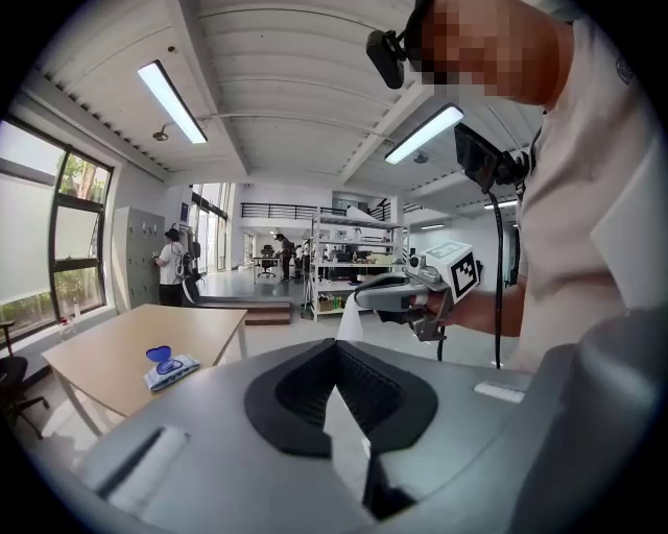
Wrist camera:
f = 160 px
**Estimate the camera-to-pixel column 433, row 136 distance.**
Roughly 4.2 ft.

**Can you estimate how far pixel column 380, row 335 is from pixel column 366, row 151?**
Looks like 9.4 ft.

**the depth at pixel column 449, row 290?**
Somewhere near 0.6 ft.

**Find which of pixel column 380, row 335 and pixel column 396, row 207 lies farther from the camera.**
It's pixel column 396, row 207.

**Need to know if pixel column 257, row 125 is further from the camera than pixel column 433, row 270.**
yes

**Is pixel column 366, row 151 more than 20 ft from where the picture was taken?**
no

